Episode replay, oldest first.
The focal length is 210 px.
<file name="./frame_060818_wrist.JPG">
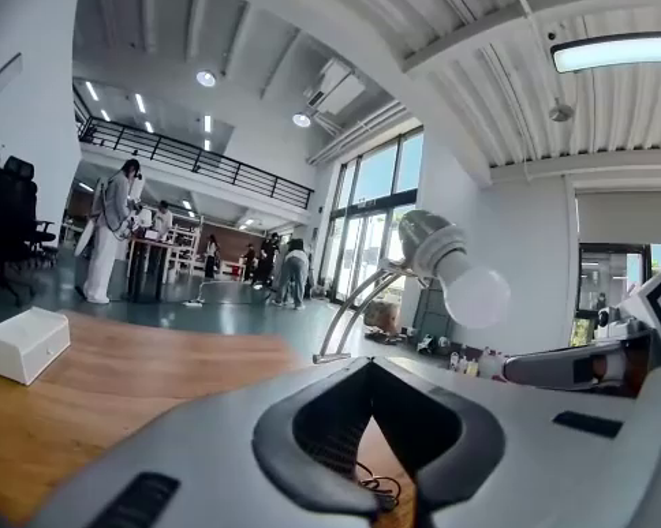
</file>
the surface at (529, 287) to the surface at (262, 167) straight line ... 24.3 ft
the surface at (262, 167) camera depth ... 21.0 ft
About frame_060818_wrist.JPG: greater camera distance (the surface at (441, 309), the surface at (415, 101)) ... The surface at (441, 309)
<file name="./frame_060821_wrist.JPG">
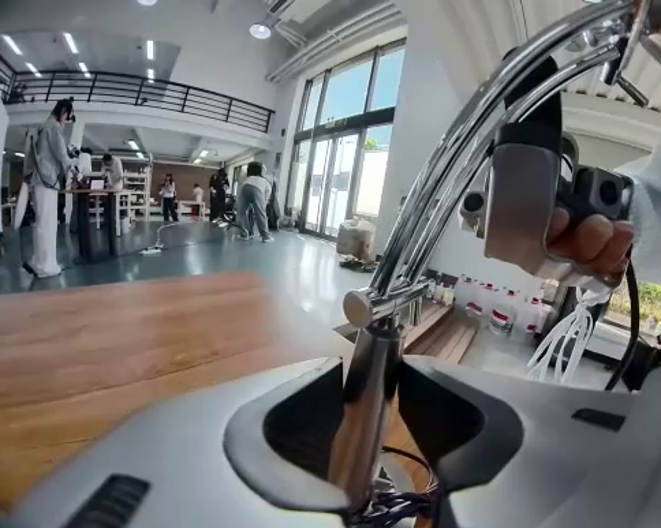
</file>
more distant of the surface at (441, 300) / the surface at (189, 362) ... The surface at (441, 300)
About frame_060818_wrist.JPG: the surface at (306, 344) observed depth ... 7.8 ft
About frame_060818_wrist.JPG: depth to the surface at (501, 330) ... 6.4 ft
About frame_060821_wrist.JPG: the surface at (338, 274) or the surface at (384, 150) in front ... The surface at (338, 274)
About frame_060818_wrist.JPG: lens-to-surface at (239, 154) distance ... 19.7 ft
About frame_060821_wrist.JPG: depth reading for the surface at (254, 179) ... 12.1 ft
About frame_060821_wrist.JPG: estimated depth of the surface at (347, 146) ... 13.5 ft
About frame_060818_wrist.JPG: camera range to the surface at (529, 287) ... 5.8 ft
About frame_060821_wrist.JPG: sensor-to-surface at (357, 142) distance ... 12.7 ft
